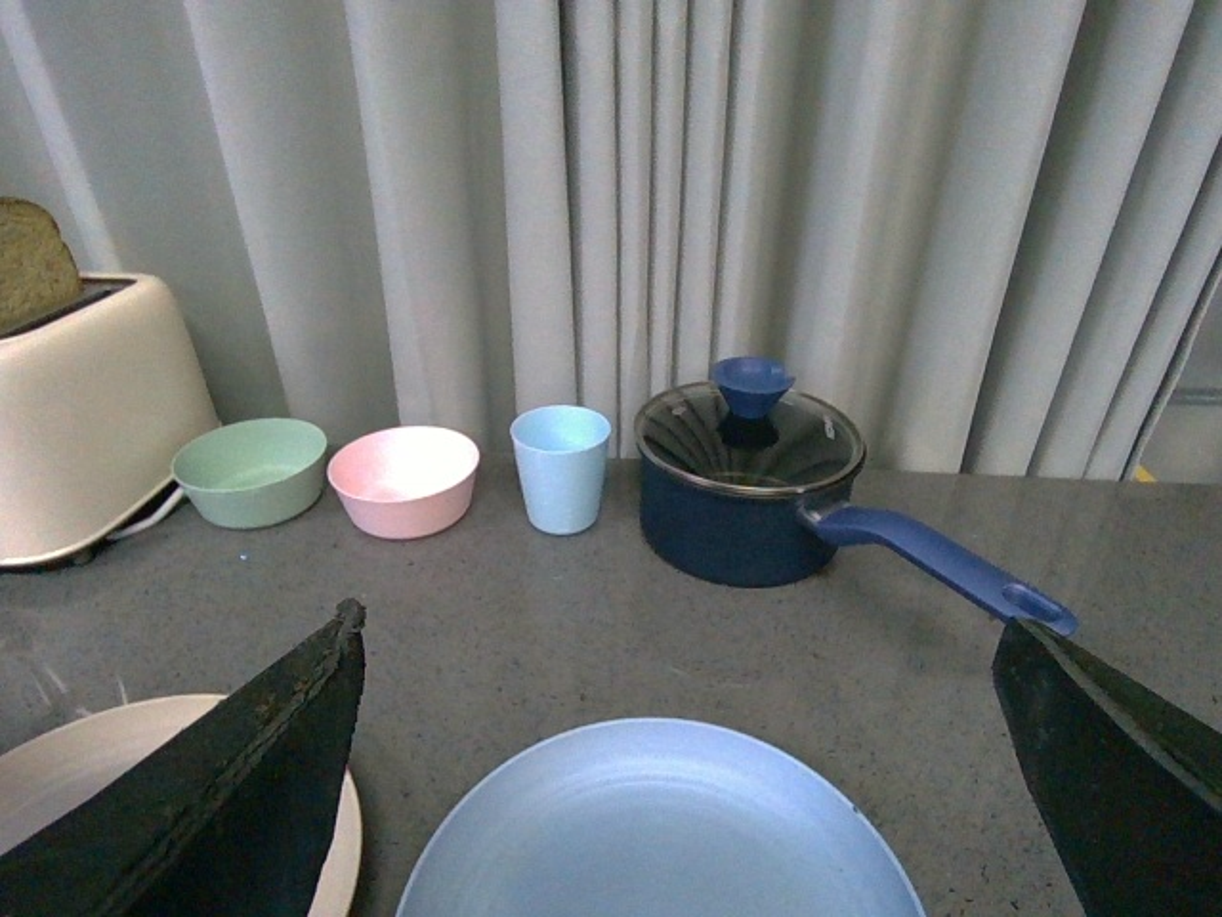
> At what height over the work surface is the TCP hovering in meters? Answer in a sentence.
I'd estimate 0.274 m.
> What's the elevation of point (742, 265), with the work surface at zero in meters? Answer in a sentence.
Its height is 0.179 m.
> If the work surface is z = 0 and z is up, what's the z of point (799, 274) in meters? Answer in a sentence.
It's 0.163 m up.
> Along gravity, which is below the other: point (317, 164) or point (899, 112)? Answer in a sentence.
Point (317, 164) is lower.
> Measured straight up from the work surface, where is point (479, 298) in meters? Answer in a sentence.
It's 0.135 m up.
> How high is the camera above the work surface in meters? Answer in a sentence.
The camera is at 0.345 m.
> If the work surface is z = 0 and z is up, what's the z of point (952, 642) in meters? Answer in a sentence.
It's 0.000 m up.
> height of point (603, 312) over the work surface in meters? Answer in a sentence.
Its height is 0.138 m.
